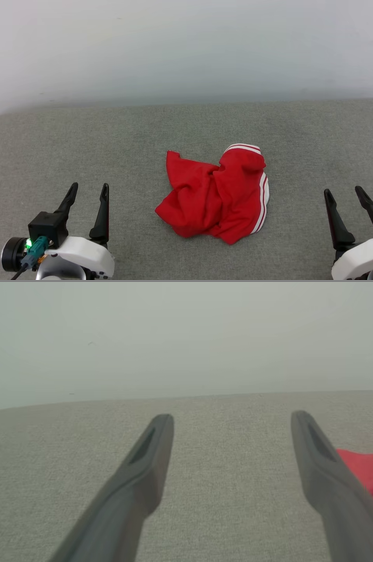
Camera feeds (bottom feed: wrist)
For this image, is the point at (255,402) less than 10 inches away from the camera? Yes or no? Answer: No
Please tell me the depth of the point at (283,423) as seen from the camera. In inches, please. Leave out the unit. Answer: 14.9
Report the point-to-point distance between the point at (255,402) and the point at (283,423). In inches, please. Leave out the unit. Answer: 2.9
